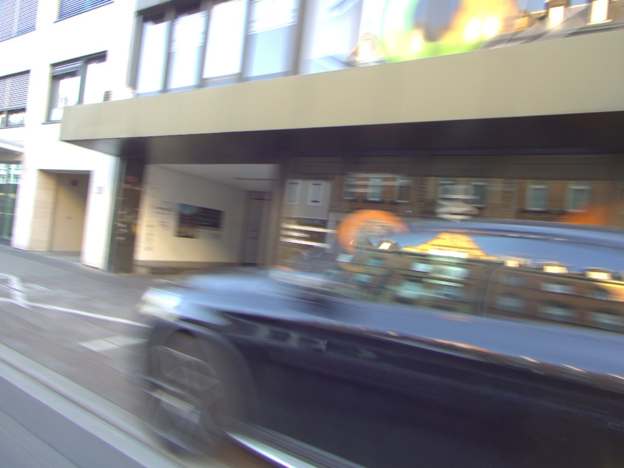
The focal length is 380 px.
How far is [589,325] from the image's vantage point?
1571 millimetres

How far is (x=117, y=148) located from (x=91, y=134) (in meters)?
0.61

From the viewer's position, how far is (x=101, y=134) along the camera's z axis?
26.1ft

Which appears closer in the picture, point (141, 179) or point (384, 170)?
point (384, 170)

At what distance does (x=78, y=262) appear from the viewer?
1161 centimetres

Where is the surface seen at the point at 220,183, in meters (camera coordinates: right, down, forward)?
(-3.08, -1.62, 12.97)

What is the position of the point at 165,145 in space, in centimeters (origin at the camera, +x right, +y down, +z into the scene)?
(-424, -244, 1103)

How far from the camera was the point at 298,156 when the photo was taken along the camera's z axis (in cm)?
736

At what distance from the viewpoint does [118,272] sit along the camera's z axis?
33.1 feet

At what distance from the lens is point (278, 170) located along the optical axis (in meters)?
7.53

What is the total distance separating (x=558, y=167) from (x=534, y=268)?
454 centimetres

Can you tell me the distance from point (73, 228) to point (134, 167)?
17.5 ft

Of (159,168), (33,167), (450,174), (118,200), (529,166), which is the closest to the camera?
(529,166)

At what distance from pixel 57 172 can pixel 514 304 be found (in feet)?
45.5

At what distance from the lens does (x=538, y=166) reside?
223 inches

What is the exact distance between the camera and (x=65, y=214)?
13.4 metres

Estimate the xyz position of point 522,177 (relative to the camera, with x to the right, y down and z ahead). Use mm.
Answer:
(3224, -835, 6032)

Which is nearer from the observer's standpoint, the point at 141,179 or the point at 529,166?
the point at 529,166

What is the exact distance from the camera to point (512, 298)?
5.72ft

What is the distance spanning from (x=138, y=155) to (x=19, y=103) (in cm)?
690

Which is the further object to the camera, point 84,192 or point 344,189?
point 84,192

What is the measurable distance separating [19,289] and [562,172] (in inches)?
372

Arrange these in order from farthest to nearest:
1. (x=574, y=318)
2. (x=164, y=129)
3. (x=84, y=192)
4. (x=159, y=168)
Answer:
1. (x=84, y=192)
2. (x=159, y=168)
3. (x=164, y=129)
4. (x=574, y=318)
